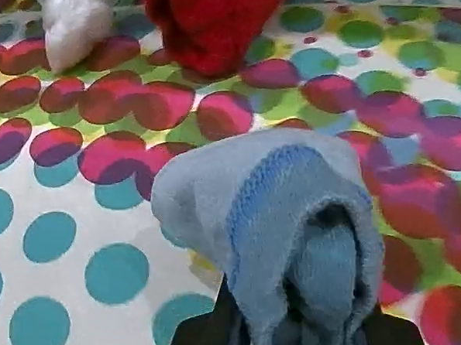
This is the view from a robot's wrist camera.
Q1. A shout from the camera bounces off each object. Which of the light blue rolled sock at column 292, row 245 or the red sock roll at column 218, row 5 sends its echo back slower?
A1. the red sock roll

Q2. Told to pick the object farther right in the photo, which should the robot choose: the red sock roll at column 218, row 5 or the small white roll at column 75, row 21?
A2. the red sock roll

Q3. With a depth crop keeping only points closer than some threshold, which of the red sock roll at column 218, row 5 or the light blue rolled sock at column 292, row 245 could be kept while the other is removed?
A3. the light blue rolled sock

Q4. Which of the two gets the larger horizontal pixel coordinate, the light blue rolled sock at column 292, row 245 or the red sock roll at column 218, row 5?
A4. the light blue rolled sock

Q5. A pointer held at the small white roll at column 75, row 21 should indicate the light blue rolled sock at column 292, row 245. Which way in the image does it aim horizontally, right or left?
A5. right

